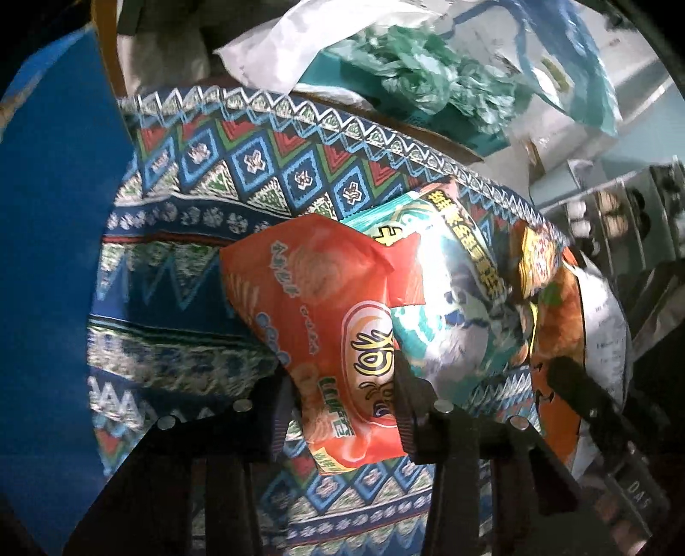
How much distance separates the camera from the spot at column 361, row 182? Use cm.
17.6
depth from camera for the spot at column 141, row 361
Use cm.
10.4
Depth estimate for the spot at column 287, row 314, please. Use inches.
3.7
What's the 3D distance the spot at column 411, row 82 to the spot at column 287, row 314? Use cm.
25.7
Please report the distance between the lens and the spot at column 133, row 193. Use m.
0.122
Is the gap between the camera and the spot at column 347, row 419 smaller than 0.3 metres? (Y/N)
Y
